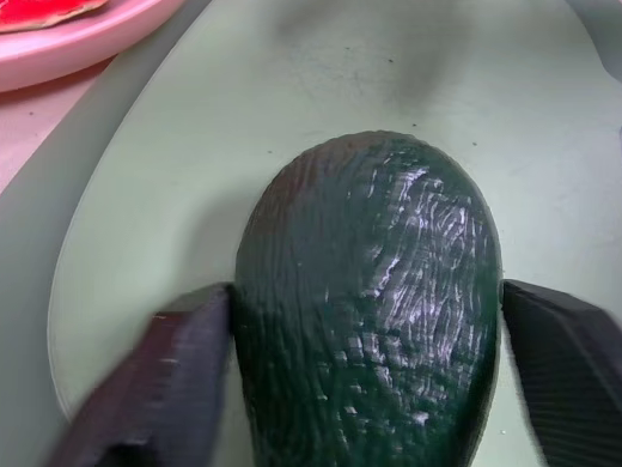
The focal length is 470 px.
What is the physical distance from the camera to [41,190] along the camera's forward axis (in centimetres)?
13.5

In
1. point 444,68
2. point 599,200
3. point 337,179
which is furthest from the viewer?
point 444,68

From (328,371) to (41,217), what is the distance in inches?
3.79

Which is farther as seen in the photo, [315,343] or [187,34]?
[187,34]

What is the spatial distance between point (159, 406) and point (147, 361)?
0.41 inches

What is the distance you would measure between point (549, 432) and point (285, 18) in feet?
0.575

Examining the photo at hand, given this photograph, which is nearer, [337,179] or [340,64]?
[337,179]

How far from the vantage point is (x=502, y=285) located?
0.332 feet

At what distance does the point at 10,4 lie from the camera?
158 millimetres

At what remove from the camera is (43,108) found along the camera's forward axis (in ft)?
0.500

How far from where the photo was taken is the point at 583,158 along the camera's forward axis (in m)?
0.173

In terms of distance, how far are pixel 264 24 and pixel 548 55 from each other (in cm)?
12.3

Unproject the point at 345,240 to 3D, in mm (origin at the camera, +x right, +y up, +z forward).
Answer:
(6, -1, 86)

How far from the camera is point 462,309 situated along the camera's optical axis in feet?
0.276

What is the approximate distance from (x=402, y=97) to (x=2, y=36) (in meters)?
0.139

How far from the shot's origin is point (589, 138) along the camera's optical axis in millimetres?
180

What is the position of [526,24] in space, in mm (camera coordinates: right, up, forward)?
(100, 96, 218)

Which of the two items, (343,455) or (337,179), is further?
(337,179)

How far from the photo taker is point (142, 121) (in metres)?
0.153

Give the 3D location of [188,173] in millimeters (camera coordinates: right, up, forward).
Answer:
(-37, 18, 143)

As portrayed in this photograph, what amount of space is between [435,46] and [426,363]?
0.161 meters

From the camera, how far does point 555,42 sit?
0.213 m

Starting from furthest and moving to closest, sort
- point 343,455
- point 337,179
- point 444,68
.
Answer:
point 444,68 → point 337,179 → point 343,455
